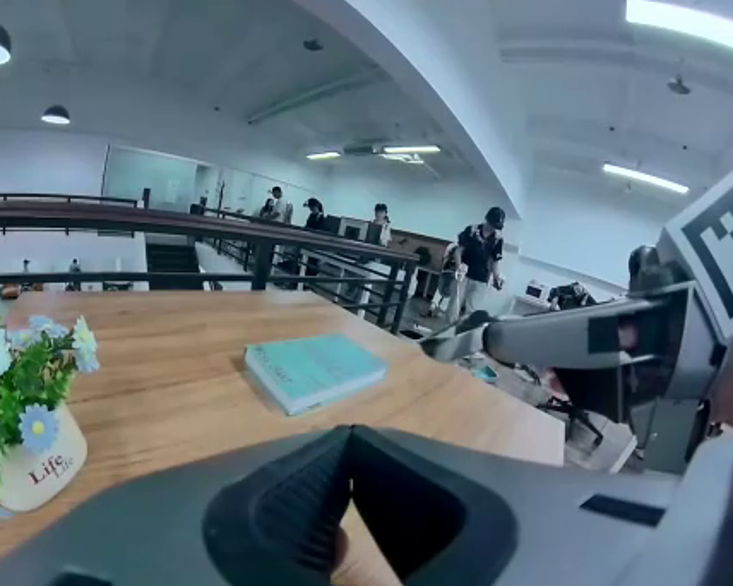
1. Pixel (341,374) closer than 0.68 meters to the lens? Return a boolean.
True
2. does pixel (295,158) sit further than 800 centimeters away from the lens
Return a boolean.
False
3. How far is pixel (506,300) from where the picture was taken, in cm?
Pixel (506,300) appears at a camera distance of 432.2 centimeters.
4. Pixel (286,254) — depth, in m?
The camera sees pixel (286,254) at a depth of 3.376 meters.
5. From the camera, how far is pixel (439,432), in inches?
In this image, the depth of pixel (439,432) is roughly 16.0 inches.
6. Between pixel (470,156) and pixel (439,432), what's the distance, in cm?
distance from pixel (470,156) to pixel (439,432) is roughly 280.4 centimeters
